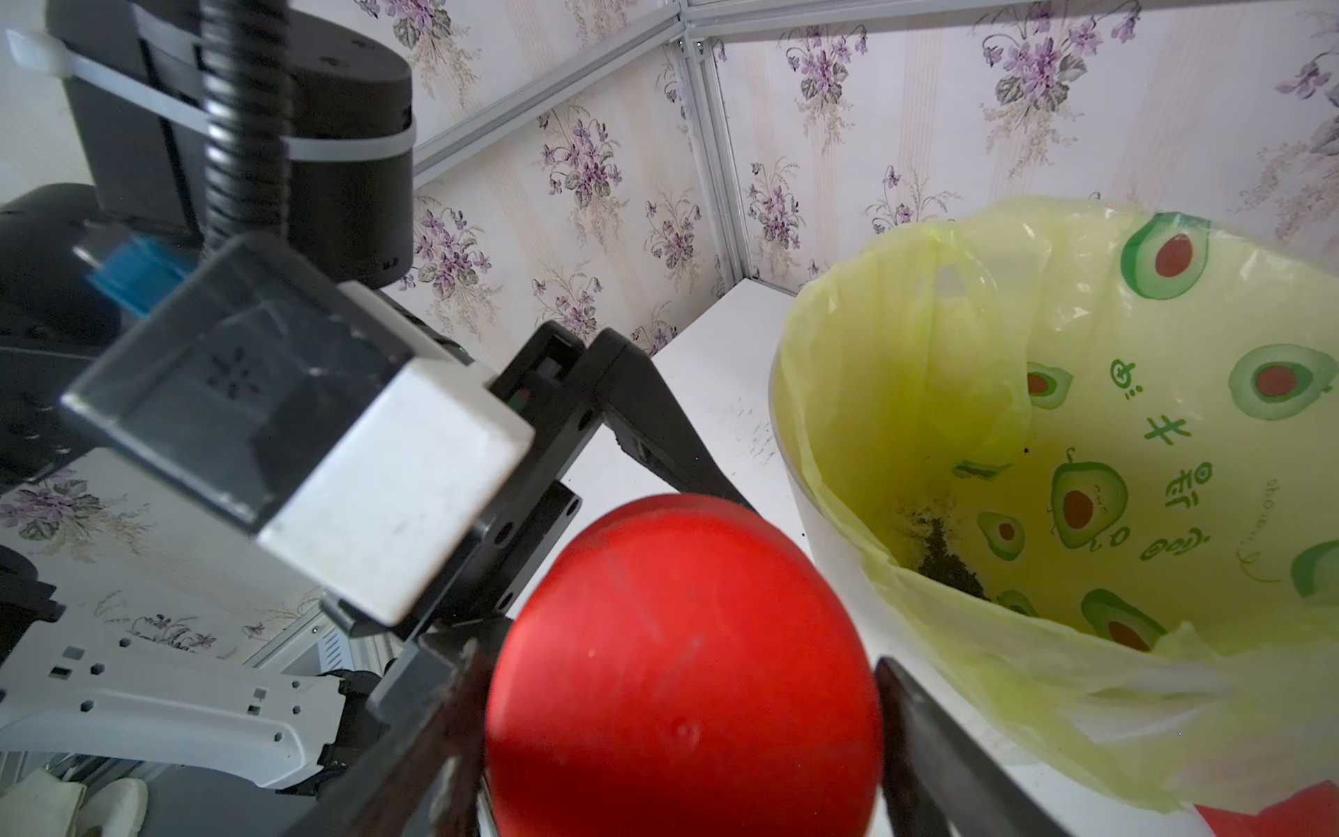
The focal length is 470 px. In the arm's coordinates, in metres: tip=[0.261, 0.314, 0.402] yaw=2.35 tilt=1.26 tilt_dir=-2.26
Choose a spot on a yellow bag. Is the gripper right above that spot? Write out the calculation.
Yellow bag: at (1086, 327)
Where the gripper would land: (677, 684)
Gap right in the picture ≈ 0.228 m
Gap up in the picture ≈ 0.223 m
Picture right, in the arm's axes = (cos(yaw), sin(yaw)) = (cos(2.35), sin(2.35)) = (-0.703, 0.711)
Picture up, in the arm's axes = (-sin(yaw), cos(yaw)) = (-0.711, -0.703)
Move = gap right × picture right + gap up × picture up = 0.228 × (-0.703, 0.711) + 0.223 × (-0.711, -0.703) = (-0.319, 0.005) m
Target = tip + move = (0.261, 0.314) + (-0.319, 0.005) = (-0.058, 0.319) m
Distance to move = √((-0.319)² + 0.005²) = 0.319 m
Lined up (within 0.02 m)? 0.319 ≥ 0.02, so no
